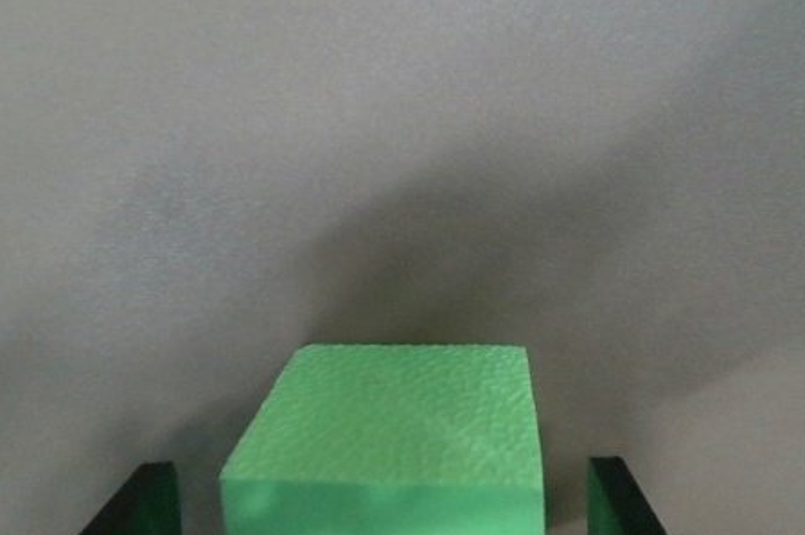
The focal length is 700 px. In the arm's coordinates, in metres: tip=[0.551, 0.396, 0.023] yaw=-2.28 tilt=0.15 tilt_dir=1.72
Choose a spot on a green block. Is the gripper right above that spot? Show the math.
Green block: pixel (381, 483)
Going straight down, the gripper lands at: (386, 469)
Error right in the image ≈ 0.005 m
Error up in the image ≈ 0.020 m, ignoring height (the point only appears below the landing spot because of the viewpoint)
Image right, in the arm's axes = (cos(yaw), sin(yaw)) = (cos(-2.28), sin(-2.28)) = (-0.651, -0.759)
Image up, in the arm's axes = (-sin(yaw), cos(yaw)) = (0.759, -0.651)
Move = error right × image right + error up × image up = 0.005 × (-0.651, -0.759) + 0.020 × (0.759, -0.651) = (0.012, -0.017) m
Goal = tip + move = (0.551, 0.396) + (0.012, -0.017) = (0.563, 0.379) m
Length of the move = √(0.012² + (-0.017)²) = 0.021 m
Lined up (within 0.02 m)? 0.021 ≥ 0.02, so no
